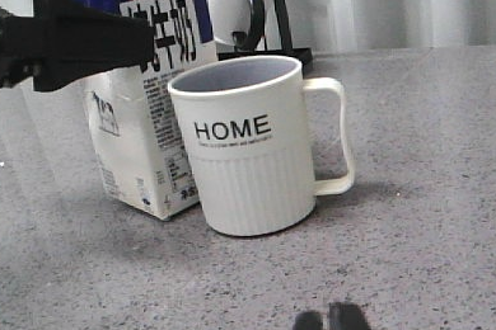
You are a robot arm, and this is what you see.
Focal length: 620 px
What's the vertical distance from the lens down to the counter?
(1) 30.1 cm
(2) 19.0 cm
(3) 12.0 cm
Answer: (2) 19.0 cm
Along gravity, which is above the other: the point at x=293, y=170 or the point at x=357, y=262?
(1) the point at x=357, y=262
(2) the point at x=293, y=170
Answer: (2) the point at x=293, y=170
